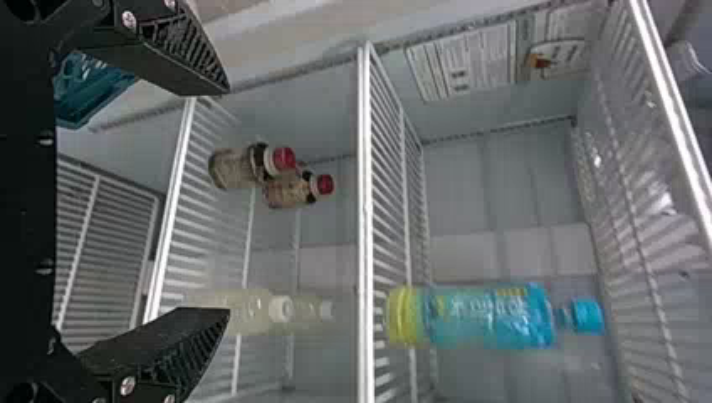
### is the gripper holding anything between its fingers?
No, there's nothing gripped between the fingers.

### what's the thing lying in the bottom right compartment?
It's a plastic bottle with a blue and yellow label and a blue cap.

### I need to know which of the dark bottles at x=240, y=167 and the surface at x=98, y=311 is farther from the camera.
The surface at x=98, y=311.

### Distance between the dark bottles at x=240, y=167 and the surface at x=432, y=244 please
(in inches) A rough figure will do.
15 in.

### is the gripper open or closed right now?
It's open.

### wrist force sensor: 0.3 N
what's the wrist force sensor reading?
The wrist force sensor reads 0.3 N.

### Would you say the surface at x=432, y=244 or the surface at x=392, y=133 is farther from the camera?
The surface at x=432, y=244.

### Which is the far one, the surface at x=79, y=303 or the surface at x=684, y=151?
The surface at x=79, y=303.

